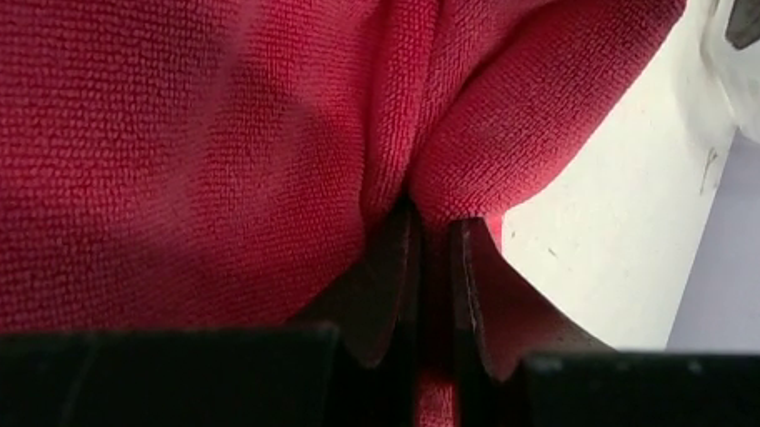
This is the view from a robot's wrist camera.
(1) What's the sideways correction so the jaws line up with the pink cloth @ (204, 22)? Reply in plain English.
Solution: To be in line with the pink cloth, the fingertips should slide 3.3 cm to the left.
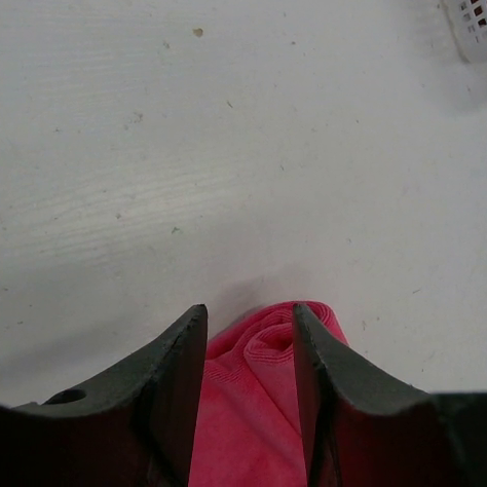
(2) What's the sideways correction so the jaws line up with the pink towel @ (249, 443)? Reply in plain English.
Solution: To be in line with the pink towel, the fingertips should slide 0.5 cm to the left.
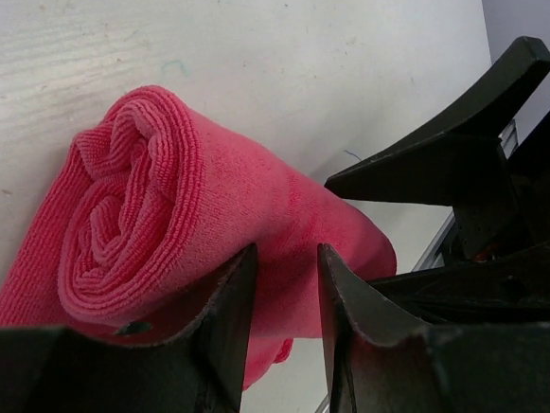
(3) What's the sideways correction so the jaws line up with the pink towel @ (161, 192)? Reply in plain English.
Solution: To be in line with the pink towel, the fingertips should slide 3.6 cm to the left.
